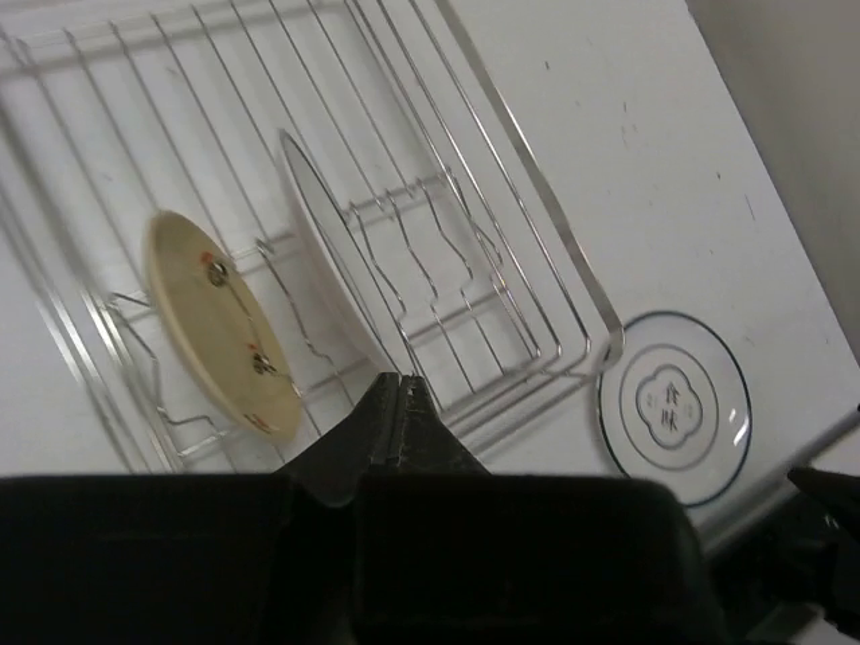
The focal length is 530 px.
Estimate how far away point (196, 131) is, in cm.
40.7
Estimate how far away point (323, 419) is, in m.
0.40
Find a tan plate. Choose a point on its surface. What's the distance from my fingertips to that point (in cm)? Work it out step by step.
Where the fingertips would meet: pixel (400, 387), depth ≈ 14.9 cm
Tan plate: pixel (222, 324), depth ≈ 31.6 cm
Forward = object depth - fingertip depth = 31.6 - 14.9 = 16.7 cm
Right of the fingertips ≈ -11.3 cm
Down from the fingertips ≈ -1.9 cm
Distance = sqrt(forward^2 + right^2 + down^2) = sqrt(16.7^2 + (-11.3)^2 + (-1.9)^2) = 20.3 cm
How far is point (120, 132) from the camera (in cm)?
38.9
